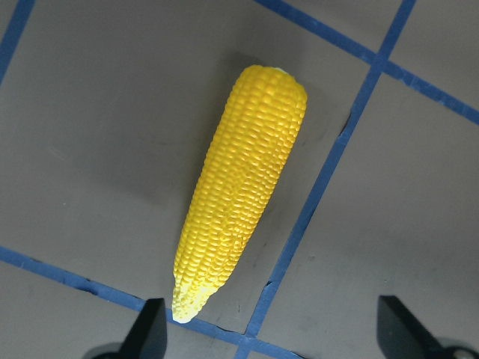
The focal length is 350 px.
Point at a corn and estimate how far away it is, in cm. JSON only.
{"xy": [262, 119], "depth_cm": 21.0}
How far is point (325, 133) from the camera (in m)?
0.259
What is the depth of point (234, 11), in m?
0.241
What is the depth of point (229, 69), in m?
0.245
